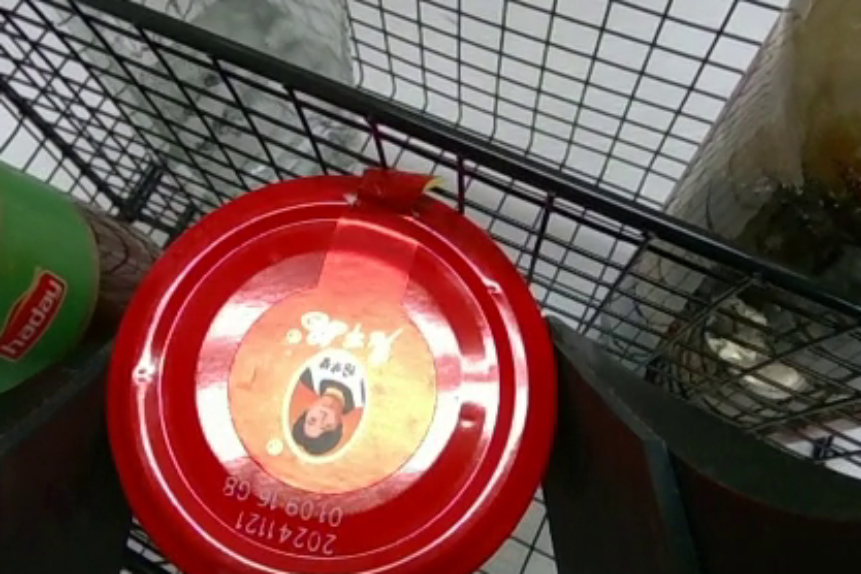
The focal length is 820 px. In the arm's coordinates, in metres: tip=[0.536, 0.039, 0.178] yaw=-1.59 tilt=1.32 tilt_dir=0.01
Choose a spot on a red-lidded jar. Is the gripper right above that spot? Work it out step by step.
Red-lidded jar: pixel (331, 391)
Going straight down, the gripper lands at: (342, 336)
Gap right in the picture: about 0.004 m
Gap up in the picture: about -0.019 m
Picture right, in the arm's axes = (cos(yaw), sin(yaw)) = (cos(-1.59), sin(-1.59)) = (-0.019, -1.000)
Picture up, in the arm's axes = (-sin(yaw), cos(yaw)) = (1.000, -0.019)
Move = gap right * picture right + gap up * picture up = 0.004 * (-0.019, -1.000) + (-0.019) * (1.000, -0.019) = (-0.019, -0.004) m
Target = tip + move = (0.536, 0.039) + (-0.019, -0.004) = (0.517, 0.035) m
Distance to move = sqrt((-0.019)^2 + (-0.004)^2) = 0.019 m
Lined up (within 0.02 m)? 0.019 < 0.02, so yes
